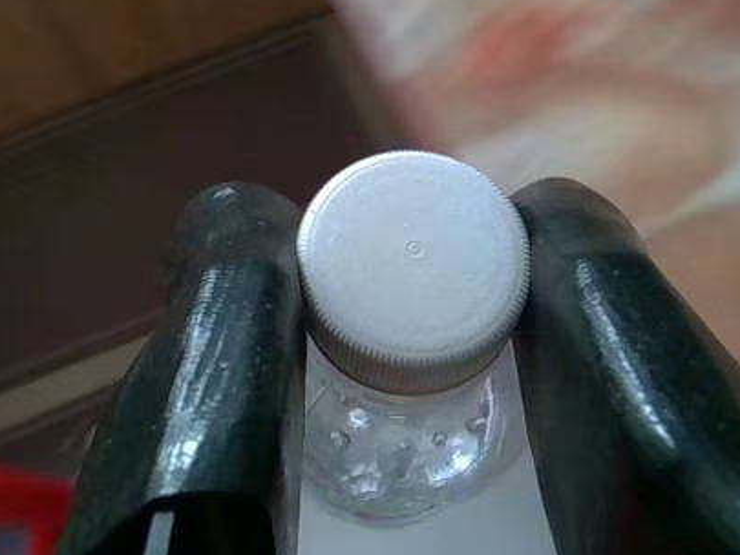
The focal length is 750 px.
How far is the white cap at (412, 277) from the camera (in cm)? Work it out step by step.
Real size: about 2.8 cm
Edges: (412, 152), (412, 393)
Apparent size = 393 - 152 = 241 px
Depth = focal length * real size / apparent size = 750 * 2.8 / 241 = 8.7 cm
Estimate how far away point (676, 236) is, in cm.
21.1
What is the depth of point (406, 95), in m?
0.26
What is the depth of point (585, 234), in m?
0.08
